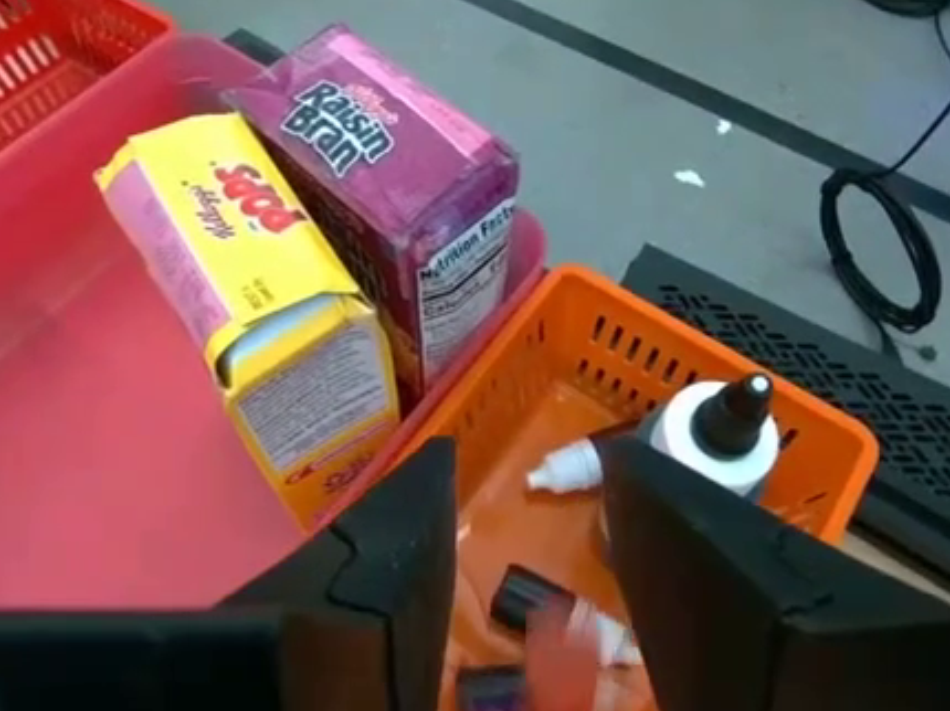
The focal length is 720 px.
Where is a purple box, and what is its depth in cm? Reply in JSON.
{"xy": [400, 162], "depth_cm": 17.3}
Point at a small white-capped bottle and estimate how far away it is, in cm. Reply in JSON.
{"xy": [716, 431], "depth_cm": 16.2}
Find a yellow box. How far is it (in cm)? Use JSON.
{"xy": [268, 319], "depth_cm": 14.9}
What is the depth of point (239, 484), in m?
0.265
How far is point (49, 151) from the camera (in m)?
0.277
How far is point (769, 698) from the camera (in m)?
0.060
